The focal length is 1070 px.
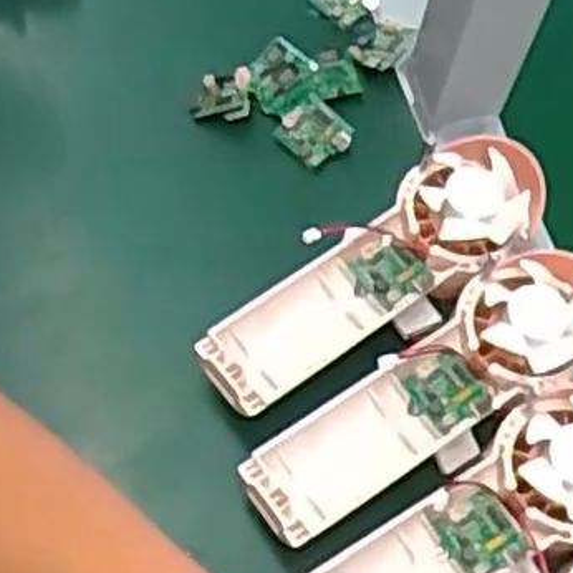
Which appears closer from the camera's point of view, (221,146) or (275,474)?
(275,474)

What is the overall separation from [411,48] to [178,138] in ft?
0.445

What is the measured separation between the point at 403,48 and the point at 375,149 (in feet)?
0.217

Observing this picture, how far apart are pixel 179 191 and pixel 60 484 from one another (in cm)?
23.4

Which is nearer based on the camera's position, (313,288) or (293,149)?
(313,288)

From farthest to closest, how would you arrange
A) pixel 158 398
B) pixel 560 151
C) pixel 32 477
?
pixel 560 151 → pixel 158 398 → pixel 32 477

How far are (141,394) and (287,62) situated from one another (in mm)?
193

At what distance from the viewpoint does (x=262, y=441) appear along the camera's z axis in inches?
17.59

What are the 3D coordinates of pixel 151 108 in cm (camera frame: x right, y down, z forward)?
(-7.1, -9.4, 56.7)

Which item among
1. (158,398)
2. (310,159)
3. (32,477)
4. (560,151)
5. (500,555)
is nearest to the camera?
(32,477)

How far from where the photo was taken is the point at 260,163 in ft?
1.808

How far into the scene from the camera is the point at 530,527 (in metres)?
0.444

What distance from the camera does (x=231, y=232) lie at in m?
0.512

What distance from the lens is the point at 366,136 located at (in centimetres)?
55.9

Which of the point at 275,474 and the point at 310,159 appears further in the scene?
the point at 310,159

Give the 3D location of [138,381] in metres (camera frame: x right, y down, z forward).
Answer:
(-0.067, 0.043, 0.482)

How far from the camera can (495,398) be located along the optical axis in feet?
1.536

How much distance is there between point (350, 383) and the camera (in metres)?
0.455

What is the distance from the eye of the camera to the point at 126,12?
59.9 cm

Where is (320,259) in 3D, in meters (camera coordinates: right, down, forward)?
(0.015, -0.012, 0.485)

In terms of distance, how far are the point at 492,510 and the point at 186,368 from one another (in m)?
0.146

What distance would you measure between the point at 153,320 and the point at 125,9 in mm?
203

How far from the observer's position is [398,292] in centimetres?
48.1
